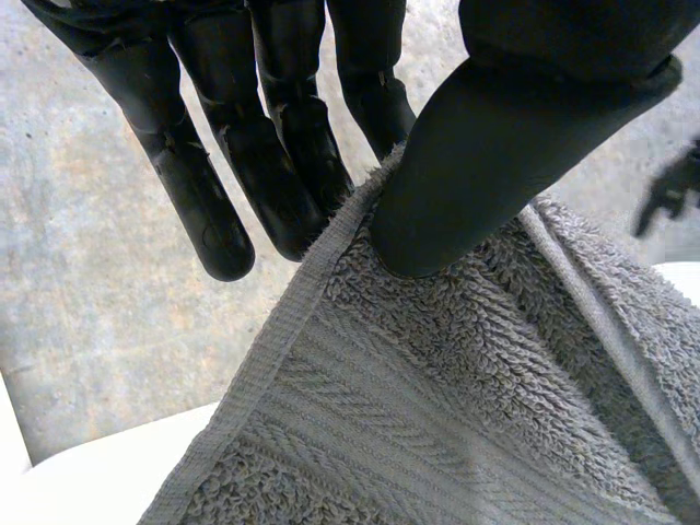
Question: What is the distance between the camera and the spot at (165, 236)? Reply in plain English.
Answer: Its depth is about 67.4 cm.

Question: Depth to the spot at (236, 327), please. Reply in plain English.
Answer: Maybe 70.6 cm.

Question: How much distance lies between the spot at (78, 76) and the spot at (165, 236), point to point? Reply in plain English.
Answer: Roughly 26.6 cm in a straight line.

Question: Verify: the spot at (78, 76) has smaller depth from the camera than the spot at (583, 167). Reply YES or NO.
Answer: YES.

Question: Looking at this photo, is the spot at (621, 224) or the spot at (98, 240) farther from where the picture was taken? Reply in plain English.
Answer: I think the spot at (621, 224).

